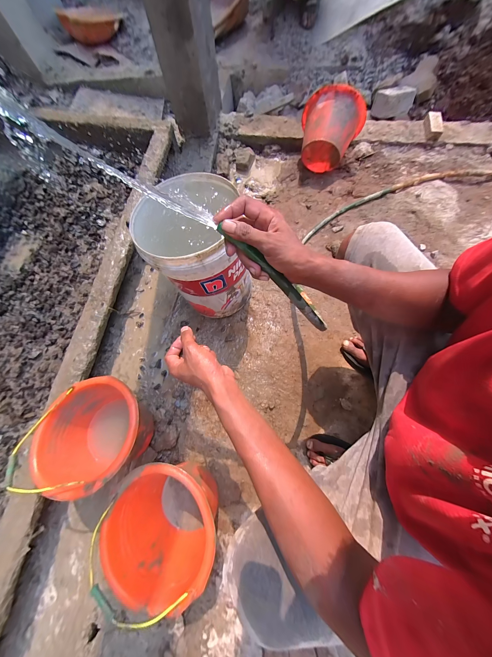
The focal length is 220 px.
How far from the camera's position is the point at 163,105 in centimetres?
138.7

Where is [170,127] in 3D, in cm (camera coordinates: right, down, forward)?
(-35.0, -92.6, 99.4)

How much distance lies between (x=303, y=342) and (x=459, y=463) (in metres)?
0.558

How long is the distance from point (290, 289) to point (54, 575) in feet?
3.559

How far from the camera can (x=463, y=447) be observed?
9.06 inches

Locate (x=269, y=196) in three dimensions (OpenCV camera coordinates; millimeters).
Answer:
(116, -663, 1082)

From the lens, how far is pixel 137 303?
880mm

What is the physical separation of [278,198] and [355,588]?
1220 mm

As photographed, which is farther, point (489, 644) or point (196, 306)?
point (196, 306)

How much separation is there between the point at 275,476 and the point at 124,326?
31.97 inches

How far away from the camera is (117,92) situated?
1390 mm

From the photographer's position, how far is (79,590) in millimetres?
632

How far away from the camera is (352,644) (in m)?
0.189

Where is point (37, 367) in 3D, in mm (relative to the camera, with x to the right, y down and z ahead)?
(-752, 141, 778)

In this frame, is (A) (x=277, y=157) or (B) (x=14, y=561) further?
(A) (x=277, y=157)

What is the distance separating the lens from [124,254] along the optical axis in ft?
2.677

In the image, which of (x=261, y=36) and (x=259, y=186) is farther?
(x=261, y=36)

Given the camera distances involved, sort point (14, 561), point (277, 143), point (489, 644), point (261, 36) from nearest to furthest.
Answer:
point (489, 644) → point (14, 561) → point (277, 143) → point (261, 36)

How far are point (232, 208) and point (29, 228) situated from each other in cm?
124.1

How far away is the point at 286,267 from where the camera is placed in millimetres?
291

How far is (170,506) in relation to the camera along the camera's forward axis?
0.657 meters

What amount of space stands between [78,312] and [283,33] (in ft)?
6.414

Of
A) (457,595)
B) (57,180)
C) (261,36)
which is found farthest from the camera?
(261,36)
